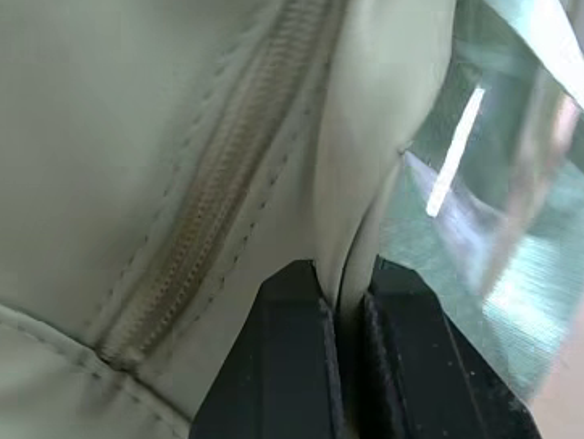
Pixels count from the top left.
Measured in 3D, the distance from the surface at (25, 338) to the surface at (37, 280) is 11 millimeters.
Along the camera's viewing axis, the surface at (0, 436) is 111 millimeters out.
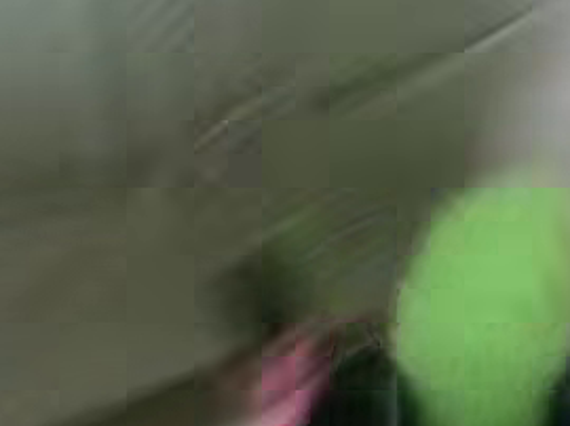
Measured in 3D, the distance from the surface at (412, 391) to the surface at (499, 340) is 10 millimeters.
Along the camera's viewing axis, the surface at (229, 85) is 100 millimeters out.
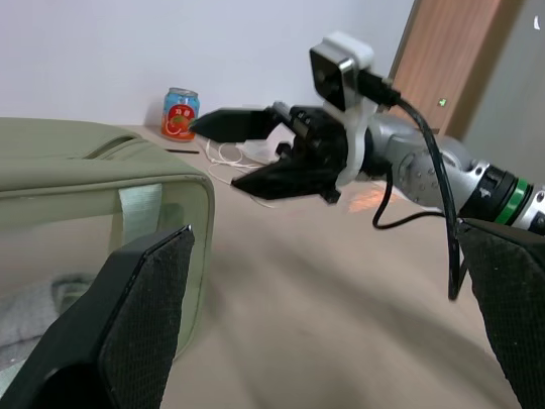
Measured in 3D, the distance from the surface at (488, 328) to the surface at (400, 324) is 333 millimeters.
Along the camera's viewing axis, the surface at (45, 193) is 182 millimeters out.
